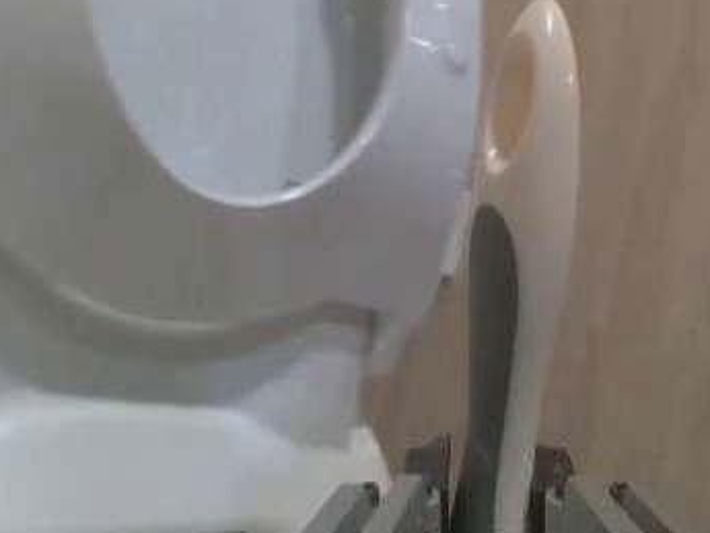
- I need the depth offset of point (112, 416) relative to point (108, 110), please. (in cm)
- 7.3cm
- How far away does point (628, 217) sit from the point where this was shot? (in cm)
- 70.9cm
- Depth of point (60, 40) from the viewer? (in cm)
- 32.1cm
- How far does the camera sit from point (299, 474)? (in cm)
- 47.6cm
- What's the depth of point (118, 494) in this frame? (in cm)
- 39.4cm
